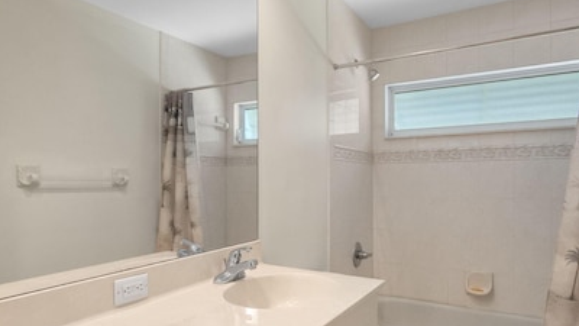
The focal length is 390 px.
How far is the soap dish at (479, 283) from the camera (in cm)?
248.8
